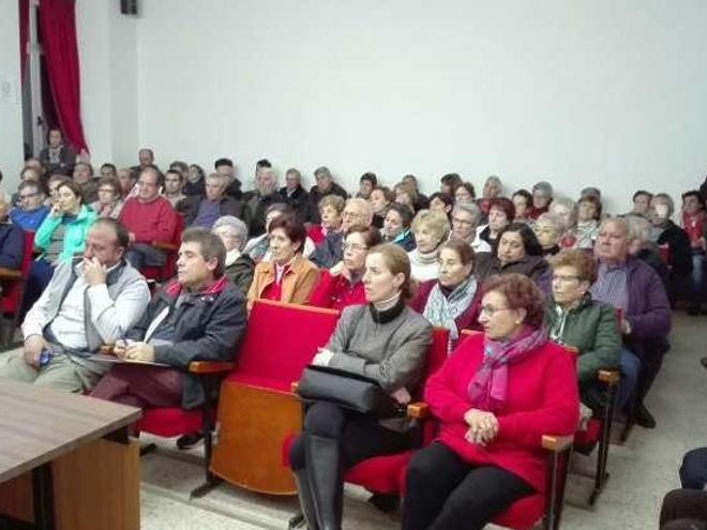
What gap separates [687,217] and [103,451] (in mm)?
6153

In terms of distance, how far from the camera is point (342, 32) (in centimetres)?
874

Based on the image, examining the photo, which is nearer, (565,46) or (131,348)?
(131,348)

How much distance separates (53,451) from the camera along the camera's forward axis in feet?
6.46

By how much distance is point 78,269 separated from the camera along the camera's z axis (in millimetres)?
3446

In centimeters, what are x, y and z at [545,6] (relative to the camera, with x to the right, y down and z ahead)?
(183, -246, 775)

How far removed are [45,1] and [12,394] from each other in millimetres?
7793

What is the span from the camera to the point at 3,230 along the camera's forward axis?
16.8 feet

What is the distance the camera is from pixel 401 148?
341 inches

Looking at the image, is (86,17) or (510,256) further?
(86,17)

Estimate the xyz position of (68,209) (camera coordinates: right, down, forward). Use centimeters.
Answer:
(-196, -38, 554)

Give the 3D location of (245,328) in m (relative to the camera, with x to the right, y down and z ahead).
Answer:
(-0.43, 0.25, 3.25)

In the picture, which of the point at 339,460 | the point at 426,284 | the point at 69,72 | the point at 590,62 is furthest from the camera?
the point at 69,72

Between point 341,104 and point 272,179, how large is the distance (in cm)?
113

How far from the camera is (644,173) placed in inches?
298

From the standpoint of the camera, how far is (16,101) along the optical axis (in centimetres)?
846

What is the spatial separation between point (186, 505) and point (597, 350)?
1712 mm

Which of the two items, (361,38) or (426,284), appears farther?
(361,38)

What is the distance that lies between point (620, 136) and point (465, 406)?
5717 millimetres

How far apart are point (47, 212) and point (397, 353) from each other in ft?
13.1

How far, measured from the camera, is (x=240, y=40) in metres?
9.34

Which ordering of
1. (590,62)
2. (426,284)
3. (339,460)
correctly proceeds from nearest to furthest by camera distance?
1. (339,460)
2. (426,284)
3. (590,62)

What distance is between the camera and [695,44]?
23.8 ft
